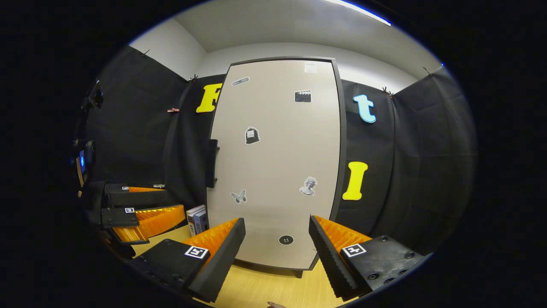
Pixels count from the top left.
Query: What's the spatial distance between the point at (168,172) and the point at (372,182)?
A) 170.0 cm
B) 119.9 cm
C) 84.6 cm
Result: A)
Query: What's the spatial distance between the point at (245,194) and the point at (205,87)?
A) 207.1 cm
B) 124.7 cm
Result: B)
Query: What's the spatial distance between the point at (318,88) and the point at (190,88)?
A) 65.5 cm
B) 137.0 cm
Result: B)
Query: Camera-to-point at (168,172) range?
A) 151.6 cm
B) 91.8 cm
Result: B)
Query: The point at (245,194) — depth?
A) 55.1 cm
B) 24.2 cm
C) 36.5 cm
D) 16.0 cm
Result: C)
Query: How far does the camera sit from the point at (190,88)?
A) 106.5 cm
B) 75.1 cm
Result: A)
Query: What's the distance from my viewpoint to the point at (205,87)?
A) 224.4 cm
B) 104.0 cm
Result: B)
